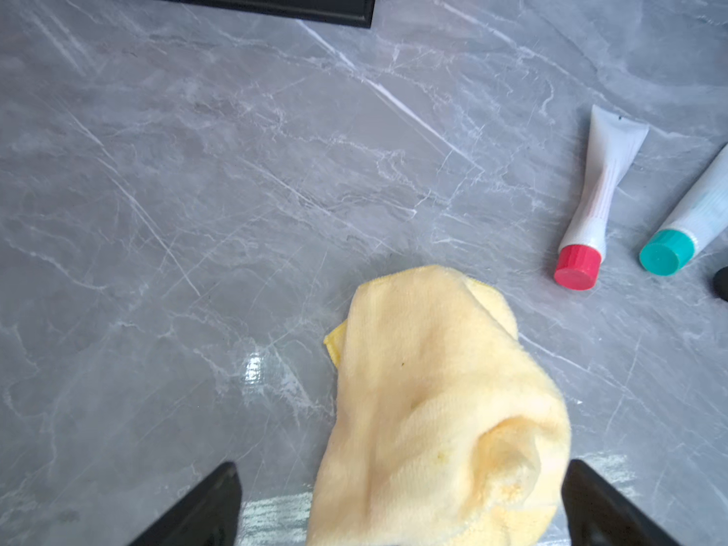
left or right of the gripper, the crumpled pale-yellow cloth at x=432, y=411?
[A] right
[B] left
[A]
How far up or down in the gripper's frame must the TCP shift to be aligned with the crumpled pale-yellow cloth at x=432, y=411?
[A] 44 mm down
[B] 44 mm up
[A]
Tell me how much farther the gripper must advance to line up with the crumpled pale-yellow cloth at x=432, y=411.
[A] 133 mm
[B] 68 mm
[B]
